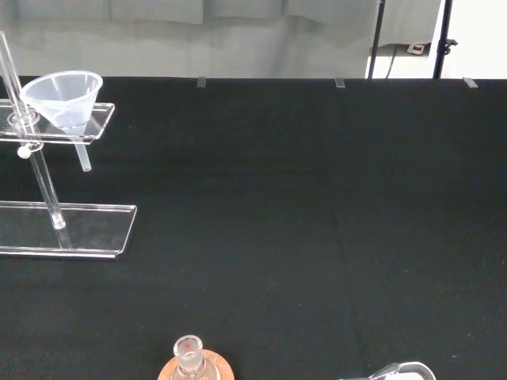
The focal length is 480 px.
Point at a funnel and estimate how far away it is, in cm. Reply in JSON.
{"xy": [63, 95], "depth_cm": 56.6}
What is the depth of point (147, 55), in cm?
142.0
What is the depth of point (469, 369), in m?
0.539
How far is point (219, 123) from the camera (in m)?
0.922
